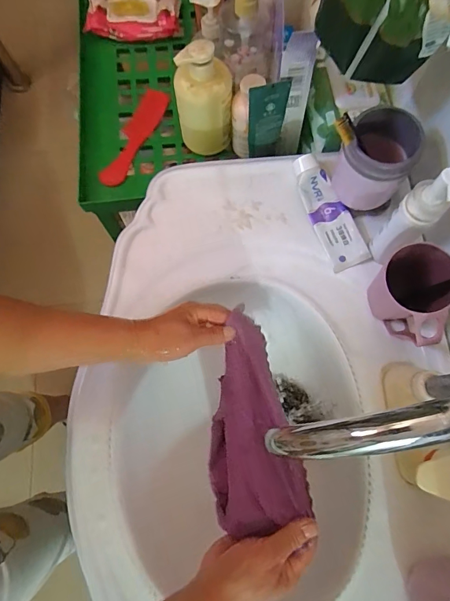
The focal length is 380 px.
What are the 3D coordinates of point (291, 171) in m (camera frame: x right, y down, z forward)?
(0.095, -0.182, 0.545)

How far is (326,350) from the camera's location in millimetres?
510

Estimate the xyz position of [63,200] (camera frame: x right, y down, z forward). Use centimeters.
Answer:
(-48.0, -29.9, 114.5)

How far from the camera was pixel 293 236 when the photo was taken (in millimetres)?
537

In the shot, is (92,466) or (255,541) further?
(92,466)

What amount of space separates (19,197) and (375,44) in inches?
43.85

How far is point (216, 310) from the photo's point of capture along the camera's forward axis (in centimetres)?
44.3

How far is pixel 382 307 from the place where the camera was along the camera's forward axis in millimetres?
494

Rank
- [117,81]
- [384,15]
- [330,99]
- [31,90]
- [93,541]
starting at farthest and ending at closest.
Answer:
[31,90]
[117,81]
[330,99]
[93,541]
[384,15]

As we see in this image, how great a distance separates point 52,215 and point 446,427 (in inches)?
46.81

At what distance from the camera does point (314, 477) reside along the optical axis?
0.480 meters

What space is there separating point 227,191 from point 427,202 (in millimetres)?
263

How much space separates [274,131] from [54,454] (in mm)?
1008

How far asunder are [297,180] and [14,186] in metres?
1.033

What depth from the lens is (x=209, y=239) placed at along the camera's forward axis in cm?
53.9

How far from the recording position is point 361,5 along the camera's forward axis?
35.7 centimetres

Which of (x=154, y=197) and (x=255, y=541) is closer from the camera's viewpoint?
(x=255, y=541)

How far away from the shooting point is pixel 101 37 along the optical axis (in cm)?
74.0

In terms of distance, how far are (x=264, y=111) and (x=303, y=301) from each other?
0.271 m

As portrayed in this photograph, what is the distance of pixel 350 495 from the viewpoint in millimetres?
458

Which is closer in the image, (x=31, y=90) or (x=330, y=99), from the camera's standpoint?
(x=330, y=99)

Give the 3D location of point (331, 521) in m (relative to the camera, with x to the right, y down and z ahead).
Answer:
(0.126, 0.261, 0.456)

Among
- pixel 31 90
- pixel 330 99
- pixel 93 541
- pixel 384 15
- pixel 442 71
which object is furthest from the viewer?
pixel 31 90
